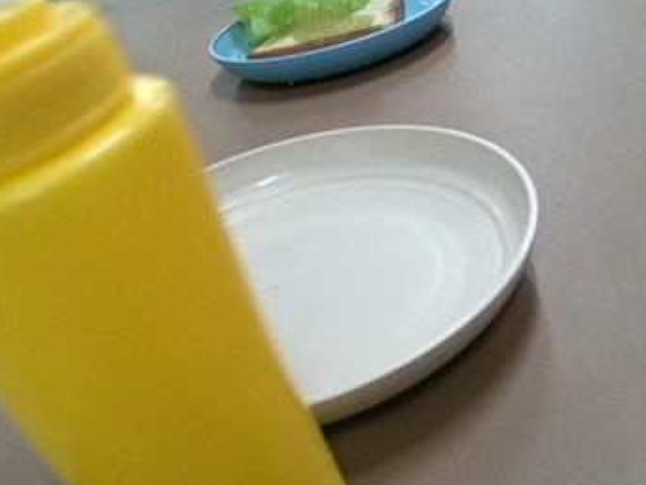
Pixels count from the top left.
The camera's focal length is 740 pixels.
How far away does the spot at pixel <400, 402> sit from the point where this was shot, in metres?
Looks like 0.233 metres.
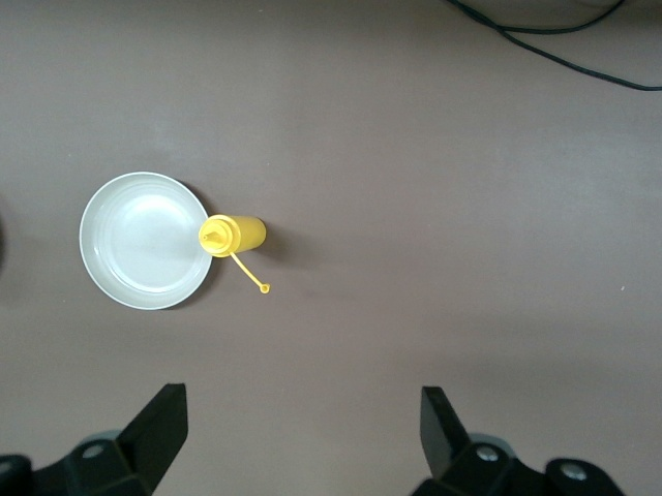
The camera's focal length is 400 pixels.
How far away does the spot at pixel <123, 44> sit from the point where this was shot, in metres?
Looks like 0.571 metres.
